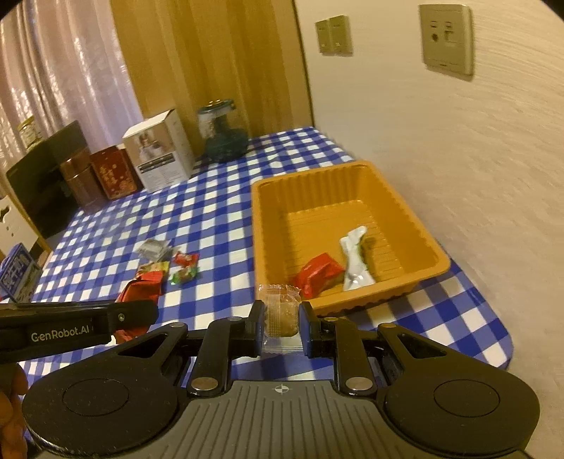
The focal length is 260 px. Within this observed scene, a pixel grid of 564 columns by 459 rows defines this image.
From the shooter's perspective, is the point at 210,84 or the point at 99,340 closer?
the point at 99,340

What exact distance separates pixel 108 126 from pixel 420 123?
175.6 cm

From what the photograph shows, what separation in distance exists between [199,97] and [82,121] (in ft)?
4.218

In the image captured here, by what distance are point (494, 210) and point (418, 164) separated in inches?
6.23

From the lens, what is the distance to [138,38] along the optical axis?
1.630 feet

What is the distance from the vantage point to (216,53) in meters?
0.598

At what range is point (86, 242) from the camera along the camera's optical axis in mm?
565

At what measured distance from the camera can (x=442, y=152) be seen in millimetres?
296

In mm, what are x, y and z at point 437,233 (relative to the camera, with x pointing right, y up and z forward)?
(246, 16, 363)

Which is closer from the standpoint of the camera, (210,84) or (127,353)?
(127,353)

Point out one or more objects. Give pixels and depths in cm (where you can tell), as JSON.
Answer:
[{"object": "clear-wrapped brown cookie", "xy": [280, 311]}, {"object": "red packet", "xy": [319, 273], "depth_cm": 32.8}, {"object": "white wrapper", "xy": [354, 259], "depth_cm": 33.8}, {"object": "tray", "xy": [261, 219], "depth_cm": 37.4}]

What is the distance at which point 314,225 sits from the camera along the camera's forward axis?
0.444m

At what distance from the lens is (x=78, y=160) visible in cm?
58.5

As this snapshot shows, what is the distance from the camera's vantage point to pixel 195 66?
0.606 metres

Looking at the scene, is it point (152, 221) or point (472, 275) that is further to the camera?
point (152, 221)

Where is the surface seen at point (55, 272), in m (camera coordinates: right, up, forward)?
(-0.586, -0.073, 0.496)

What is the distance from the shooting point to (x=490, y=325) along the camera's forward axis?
24.1 centimetres

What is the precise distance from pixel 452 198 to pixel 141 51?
832mm
